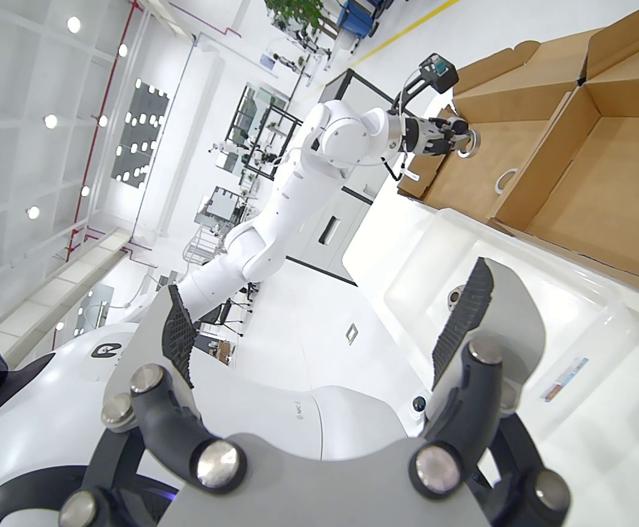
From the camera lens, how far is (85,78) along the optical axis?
4.568 metres

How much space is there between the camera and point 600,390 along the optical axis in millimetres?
276

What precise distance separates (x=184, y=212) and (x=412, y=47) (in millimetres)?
4849

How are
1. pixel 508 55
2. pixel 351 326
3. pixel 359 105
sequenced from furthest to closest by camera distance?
pixel 351 326
pixel 359 105
pixel 508 55

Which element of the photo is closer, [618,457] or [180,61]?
[618,457]

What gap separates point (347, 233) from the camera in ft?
3.850

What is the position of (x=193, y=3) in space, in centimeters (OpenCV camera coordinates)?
(-206.9, -422.5, 461.9)

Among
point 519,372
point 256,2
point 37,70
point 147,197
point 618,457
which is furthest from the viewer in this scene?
point 147,197

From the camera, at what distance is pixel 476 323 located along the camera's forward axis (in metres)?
0.085

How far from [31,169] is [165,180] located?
1910mm

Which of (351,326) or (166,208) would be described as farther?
(166,208)

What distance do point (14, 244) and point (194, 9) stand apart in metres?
4.717

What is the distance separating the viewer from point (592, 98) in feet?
1.191

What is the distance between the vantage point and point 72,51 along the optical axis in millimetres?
4126

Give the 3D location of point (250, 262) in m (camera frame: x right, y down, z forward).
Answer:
(-0.137, 0.000, 0.551)

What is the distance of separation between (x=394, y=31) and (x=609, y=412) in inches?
181.04

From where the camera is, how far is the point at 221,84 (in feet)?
16.811

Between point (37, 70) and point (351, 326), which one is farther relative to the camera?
point (37, 70)

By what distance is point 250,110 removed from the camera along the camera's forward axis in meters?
5.108

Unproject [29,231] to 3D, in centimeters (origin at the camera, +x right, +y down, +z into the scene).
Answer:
(-472.2, -51.9, 462.6)

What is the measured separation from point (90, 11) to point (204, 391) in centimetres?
629.8

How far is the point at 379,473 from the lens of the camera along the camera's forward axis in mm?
55

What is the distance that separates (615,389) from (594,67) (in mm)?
405
